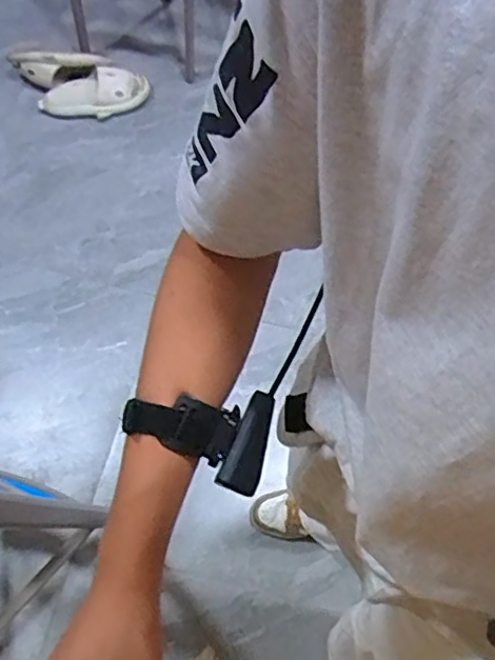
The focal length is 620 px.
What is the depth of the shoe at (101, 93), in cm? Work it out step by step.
Edge pixels: (43, 95), (150, 95)
Real size across the line of sight ≈ 27.1 cm
Size in pixels = 150 - 43 = 107 px
Distance = focal length * real size / size in pixels = 620 * 27.1 / 107 = 157.0 cm
